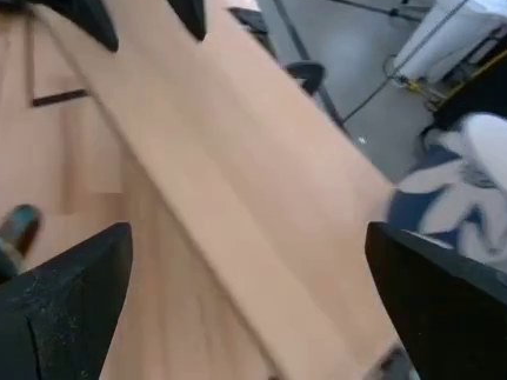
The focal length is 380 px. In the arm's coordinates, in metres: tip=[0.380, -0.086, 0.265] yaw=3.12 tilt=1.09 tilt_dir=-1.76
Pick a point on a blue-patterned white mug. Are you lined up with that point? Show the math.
Blue-patterned white mug: at (492, 197)
Going straight down, the gripper lands at: (160, 354)
Error right in the picture ≈ 0.155 m
Error up in the picture ≈ 0.066 m
Picture right, in the arm's axes = (cos(yaw), sin(yaw)) = (cos(3.12), sin(3.12)) = (-1.000, 0.022)
Picture up, in the arm's axes = (-sin(yaw), cos(yaw)) = (-0.022, -1.000)
Move = error right × picture right + error up × picture up = 0.155 × (-1.000, 0.022) + 0.066 × (-0.022, -1.000) = (-0.156, -0.063) m
New position = tip + move = (0.380, -0.086) + (-0.156, -0.063) = (0.224, -0.149) m
Length of the move = √((-0.156)² + (-0.063)²) = 0.168 m
Lined up (within 0.02 m)? 0.168 ≥ 0.02, so no
